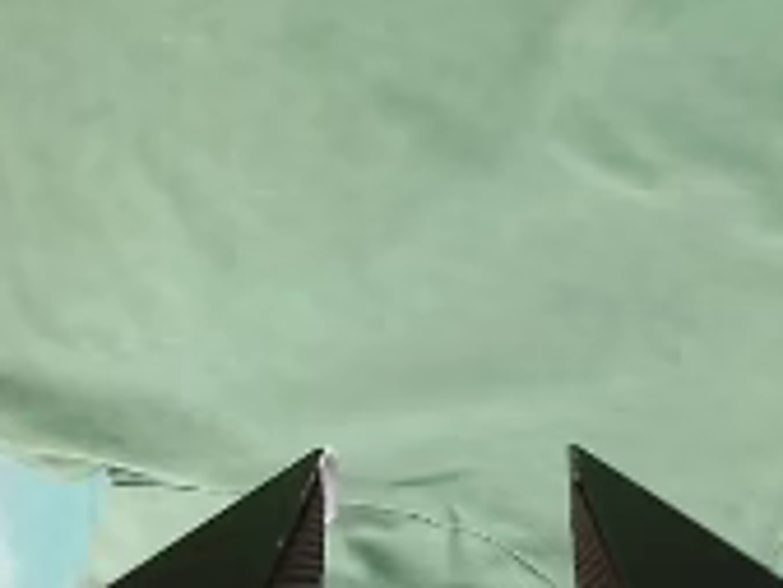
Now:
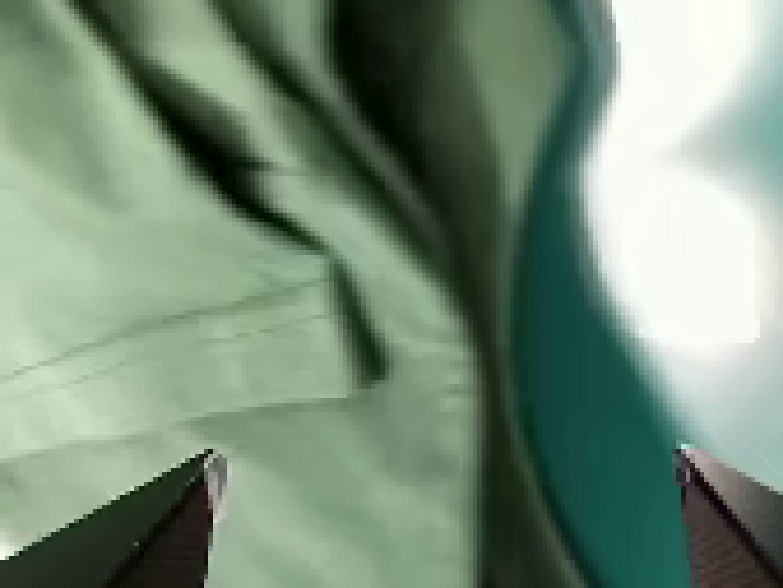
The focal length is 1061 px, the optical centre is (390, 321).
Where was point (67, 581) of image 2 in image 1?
on the gripper
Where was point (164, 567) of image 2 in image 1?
on the gripper
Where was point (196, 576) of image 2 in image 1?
on the gripper
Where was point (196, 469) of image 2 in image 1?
on the gripper
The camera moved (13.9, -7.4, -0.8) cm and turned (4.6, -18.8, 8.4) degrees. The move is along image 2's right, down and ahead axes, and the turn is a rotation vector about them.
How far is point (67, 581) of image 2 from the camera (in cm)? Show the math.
Match in image 1: it moves with the camera, so can't triangulate
Estimated depth ≈ 12.1 cm
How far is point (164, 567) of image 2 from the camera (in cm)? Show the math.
Match in image 1: it moves with the camera, so can't triangulate
Estimated depth ≈ 14.3 cm
